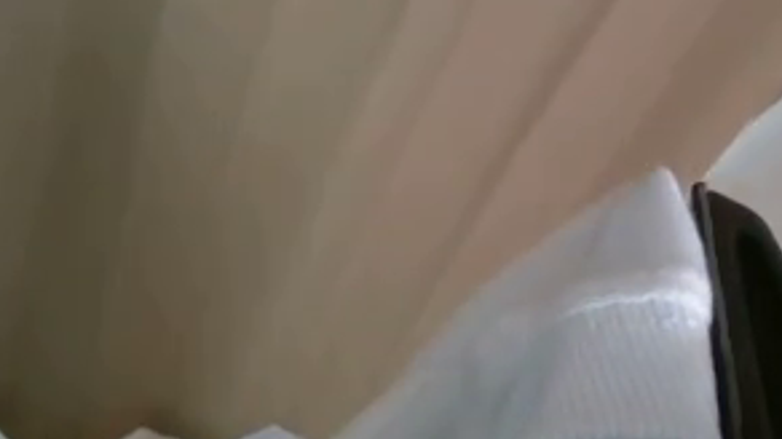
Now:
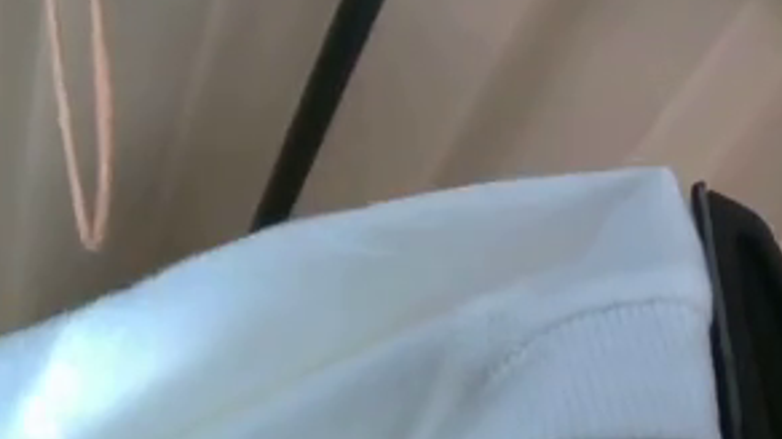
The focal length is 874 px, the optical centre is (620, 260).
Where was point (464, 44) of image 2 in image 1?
out of view
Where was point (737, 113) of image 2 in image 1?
out of view
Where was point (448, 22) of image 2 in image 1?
out of view
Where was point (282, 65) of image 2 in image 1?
out of view
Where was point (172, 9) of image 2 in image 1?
out of view
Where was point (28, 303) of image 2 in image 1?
out of view
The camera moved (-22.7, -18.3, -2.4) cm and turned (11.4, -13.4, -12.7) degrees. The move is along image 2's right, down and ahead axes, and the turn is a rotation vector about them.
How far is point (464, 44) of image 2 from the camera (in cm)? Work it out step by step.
Same point in image 1: out of view, so can't triangulate
Depth ≈ 67.0 cm
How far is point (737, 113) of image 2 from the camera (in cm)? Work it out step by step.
Same point in image 1: out of view, so can't triangulate
Depth ≈ 68.0 cm
